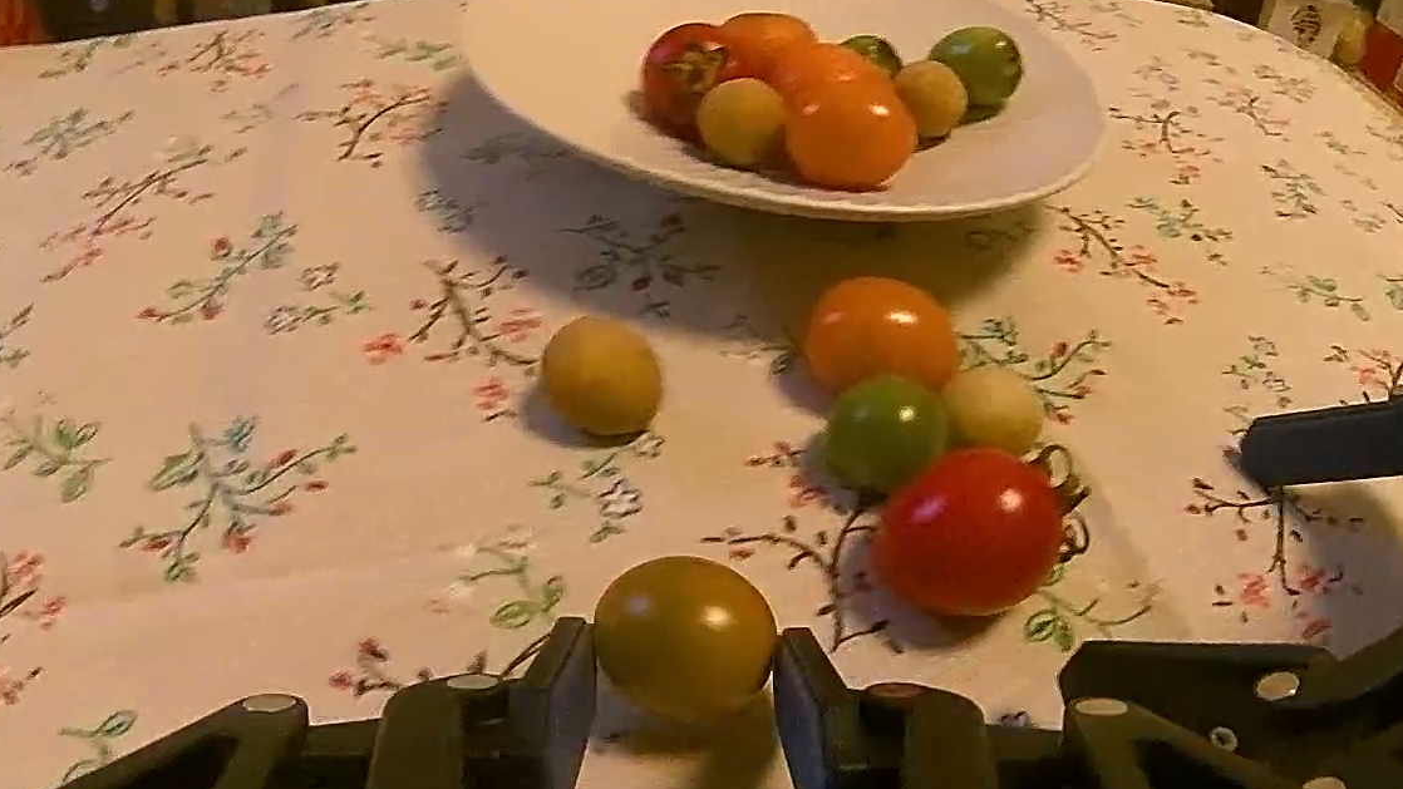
An instruction says 'move ___ from the red tomato seen at x=966, y=531 to reach the olive-yellow tomato seen at x=684, y=636' in the camera's view. Which word would make it wrong, right or left? Answer in JSON.
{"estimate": "right"}
Counting objects from the left edge of the photo, would the red tomato seen at x=966, y=531 be counted before the olive-yellow tomato seen at x=684, y=636? Answer in JSON.
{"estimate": "no"}
